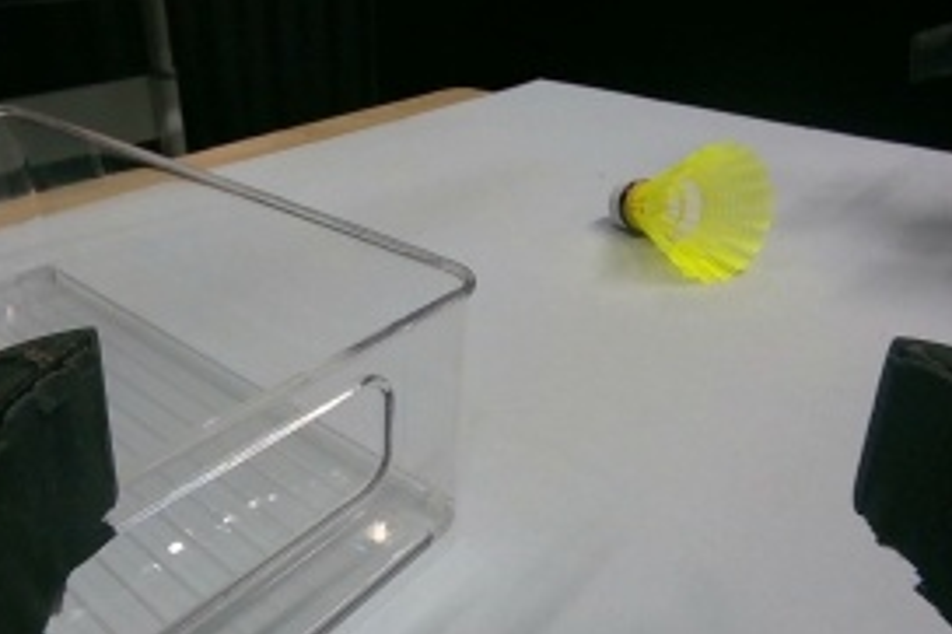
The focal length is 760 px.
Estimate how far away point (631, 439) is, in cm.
25.8
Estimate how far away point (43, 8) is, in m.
1.703
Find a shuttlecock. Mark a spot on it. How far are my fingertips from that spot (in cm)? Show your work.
Where the fingertips would meet: pixel (477, 383), depth ≈ 11.4 cm
Shuttlecock: pixel (698, 211), depth ≈ 37.9 cm
Ahead = object depth − fingertip depth = 37.9 − 11.4 = 26.5 cm
Right of the fingertips ≈ 13.3 cm
Down from the fingertips ≈ -6.8 cm
Straight-line distance = √(ahead² + right² + down²) = √(26.5² + 13.3² + (-6.8)²) = 30.4 cm
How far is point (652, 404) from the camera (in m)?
0.275
